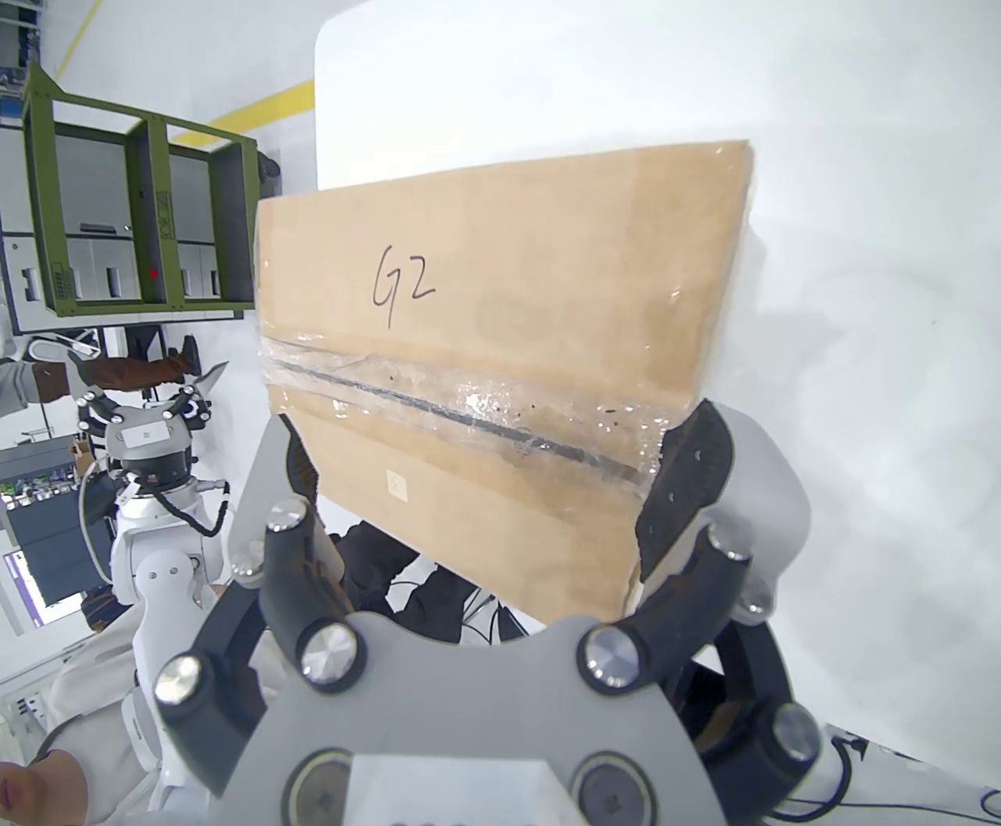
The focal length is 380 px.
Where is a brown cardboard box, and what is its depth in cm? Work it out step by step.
Location: (485, 348)
Endpoints: (500, 165), (529, 612)
Apparent size = √((529 − 500)² + (612 − 165)²) = 448 px
Actual size ≈ 24.1 cm
Distance = focal length × actual size / apparent size = 380 × 24.1 / 448 = 20.4 cm
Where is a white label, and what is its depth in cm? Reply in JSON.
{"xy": [144, 434], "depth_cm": 37.4}
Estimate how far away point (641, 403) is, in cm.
15.1
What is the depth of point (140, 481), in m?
0.37
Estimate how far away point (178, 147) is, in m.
1.40
